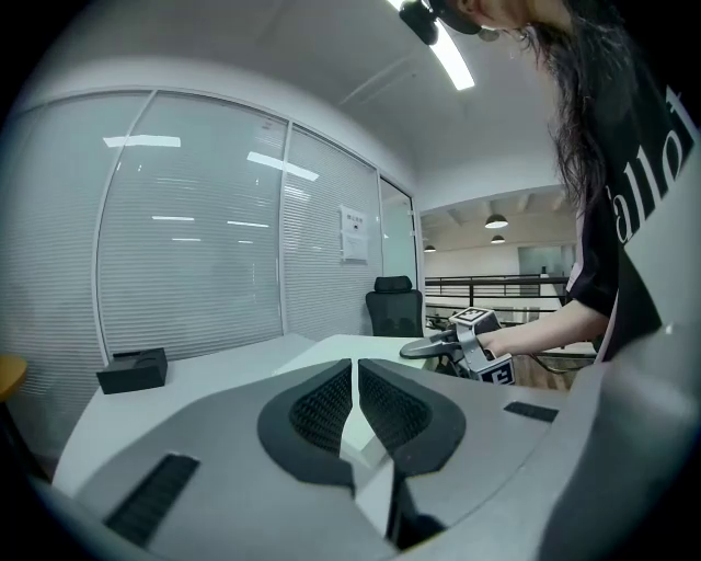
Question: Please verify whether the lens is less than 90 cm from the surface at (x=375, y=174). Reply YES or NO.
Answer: NO

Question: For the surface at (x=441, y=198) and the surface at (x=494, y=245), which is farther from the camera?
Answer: surface at (x=494, y=245)

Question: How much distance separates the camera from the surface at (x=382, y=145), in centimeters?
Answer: 179

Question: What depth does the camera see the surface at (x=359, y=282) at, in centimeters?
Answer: 148

